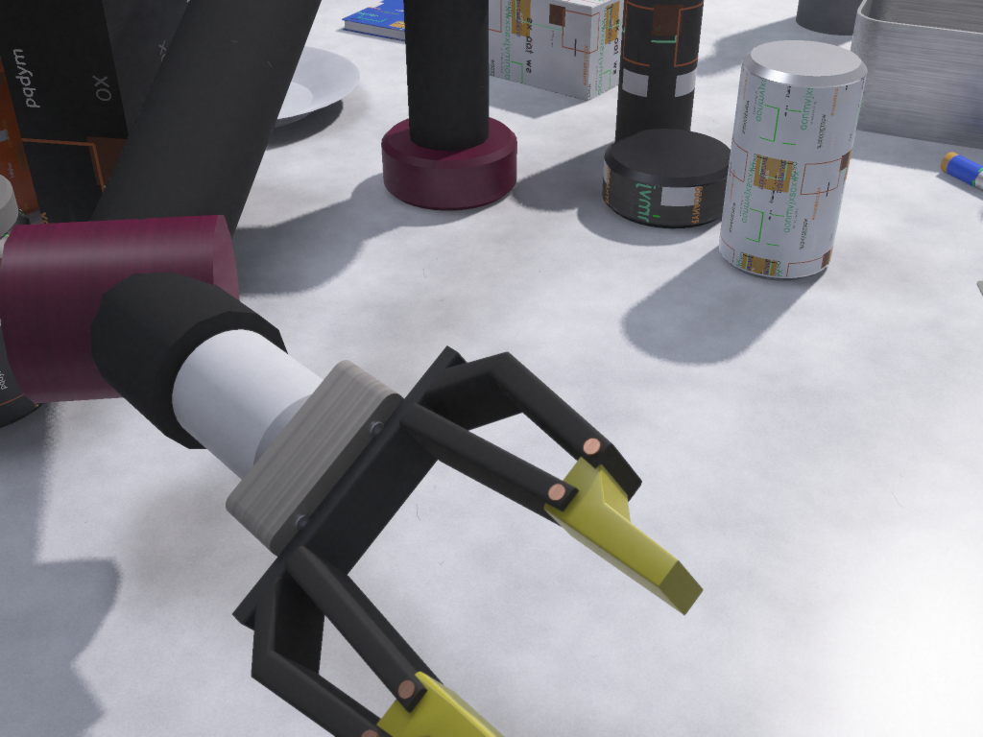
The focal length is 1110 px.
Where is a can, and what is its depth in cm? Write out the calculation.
Pixel: (790, 157)
Opposite edges: (769, 279), (808, 42)
Apparent size = sqrt((808 - 769)^2 + (279 - 42)^2) = 240 px
Physical size ≈ 13.2 cm
Distance from the camera = focal length * physical size / apparent size = 1110 * 13.2 / 240 = 61.0 cm
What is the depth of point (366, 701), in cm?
39.8
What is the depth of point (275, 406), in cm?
33.8
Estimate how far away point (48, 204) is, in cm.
61.3
